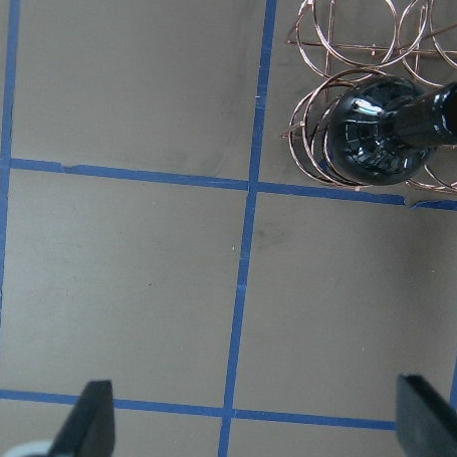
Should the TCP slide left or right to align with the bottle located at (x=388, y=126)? right
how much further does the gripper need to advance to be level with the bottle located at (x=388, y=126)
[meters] 0.121
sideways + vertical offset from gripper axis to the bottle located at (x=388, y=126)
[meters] right 0.088; up 0.101
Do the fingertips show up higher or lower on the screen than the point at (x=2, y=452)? higher
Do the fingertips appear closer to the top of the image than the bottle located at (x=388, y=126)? no
